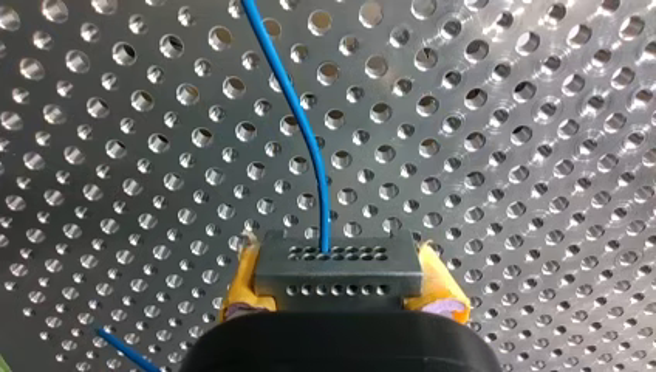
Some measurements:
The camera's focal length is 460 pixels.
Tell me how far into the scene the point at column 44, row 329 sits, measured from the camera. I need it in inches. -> around 10.9 inches
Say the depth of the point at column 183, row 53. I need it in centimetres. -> around 18.9 centimetres
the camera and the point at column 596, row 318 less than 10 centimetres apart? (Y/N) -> N
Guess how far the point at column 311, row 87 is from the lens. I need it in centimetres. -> around 19.7 centimetres
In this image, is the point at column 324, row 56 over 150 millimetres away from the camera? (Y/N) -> Y
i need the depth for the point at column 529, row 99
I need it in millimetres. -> around 200 millimetres
